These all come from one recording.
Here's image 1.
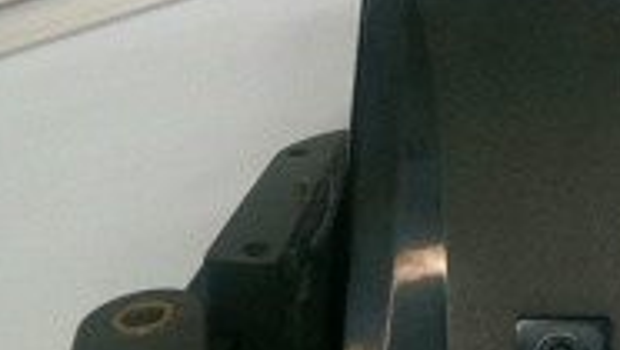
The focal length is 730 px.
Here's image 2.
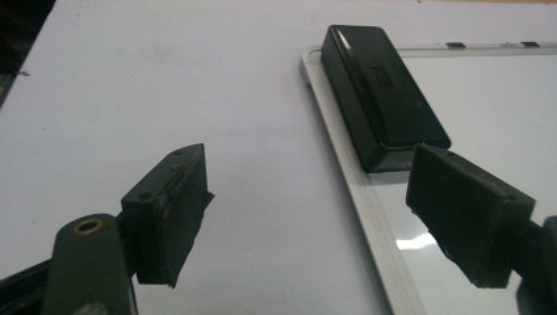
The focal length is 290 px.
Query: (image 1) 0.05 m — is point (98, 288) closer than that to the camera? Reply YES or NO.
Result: NO
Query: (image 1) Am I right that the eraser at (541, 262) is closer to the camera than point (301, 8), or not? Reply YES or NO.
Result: YES
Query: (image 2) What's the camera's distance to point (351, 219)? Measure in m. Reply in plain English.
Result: I'd say 0.174 m.
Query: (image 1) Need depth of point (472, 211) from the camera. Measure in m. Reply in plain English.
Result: I'd estimate 0.077 m.
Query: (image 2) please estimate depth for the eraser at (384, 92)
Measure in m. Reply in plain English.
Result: 0.189 m.
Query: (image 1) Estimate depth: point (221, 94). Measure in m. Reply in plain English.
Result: About 0.134 m from the camera.
